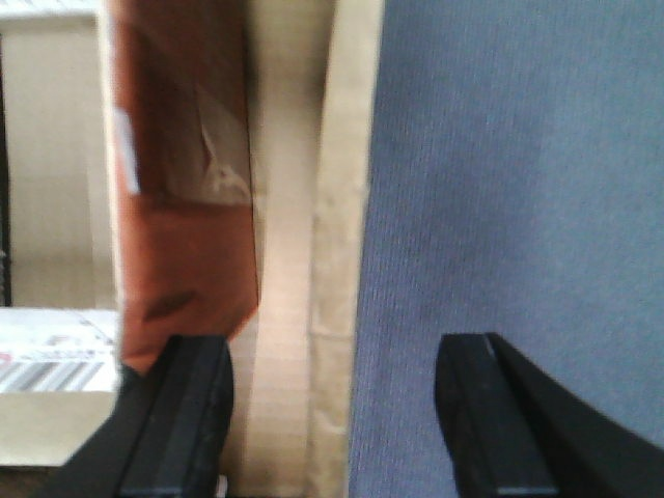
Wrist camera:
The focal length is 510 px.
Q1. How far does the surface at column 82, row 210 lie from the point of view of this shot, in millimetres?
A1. 248 mm

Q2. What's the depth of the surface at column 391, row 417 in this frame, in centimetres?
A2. 25.8 cm

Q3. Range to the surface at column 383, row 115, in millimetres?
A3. 254 mm

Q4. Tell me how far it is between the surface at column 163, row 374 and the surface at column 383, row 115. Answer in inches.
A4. 7.4 in

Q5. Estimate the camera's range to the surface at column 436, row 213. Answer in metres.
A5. 0.257 m

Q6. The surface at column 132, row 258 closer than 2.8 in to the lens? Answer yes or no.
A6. No

